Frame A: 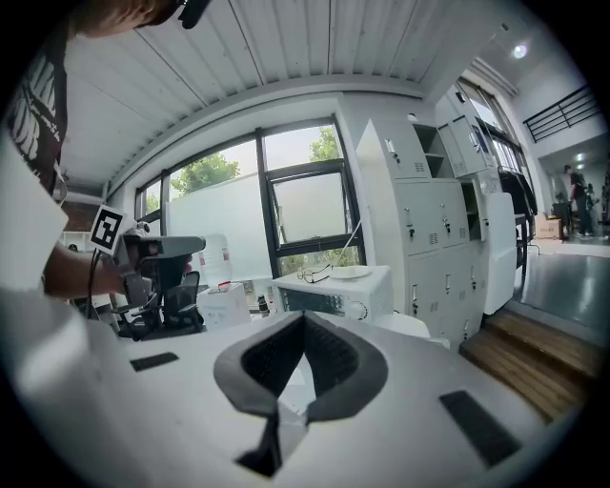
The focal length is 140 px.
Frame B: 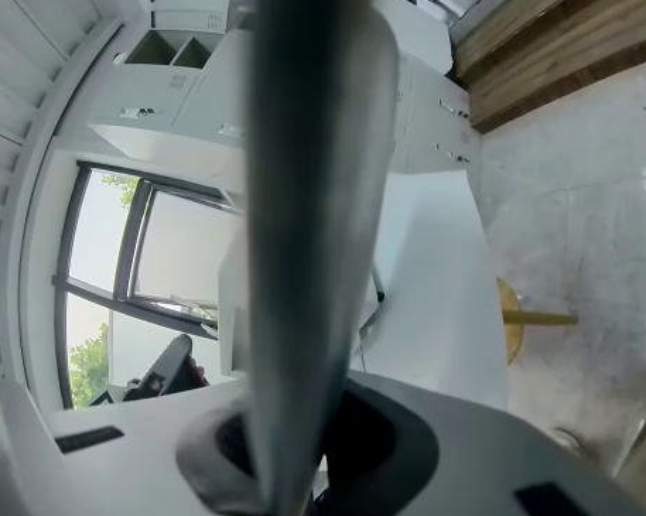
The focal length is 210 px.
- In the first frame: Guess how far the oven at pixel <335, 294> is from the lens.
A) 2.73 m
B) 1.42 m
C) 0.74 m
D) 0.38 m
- D
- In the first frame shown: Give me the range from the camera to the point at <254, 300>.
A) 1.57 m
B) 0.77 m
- A
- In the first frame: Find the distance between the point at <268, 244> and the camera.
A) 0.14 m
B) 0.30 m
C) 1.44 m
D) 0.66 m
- C
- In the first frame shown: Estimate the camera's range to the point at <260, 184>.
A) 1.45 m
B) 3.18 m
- A
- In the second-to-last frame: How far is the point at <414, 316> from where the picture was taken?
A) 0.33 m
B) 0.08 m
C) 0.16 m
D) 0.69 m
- D
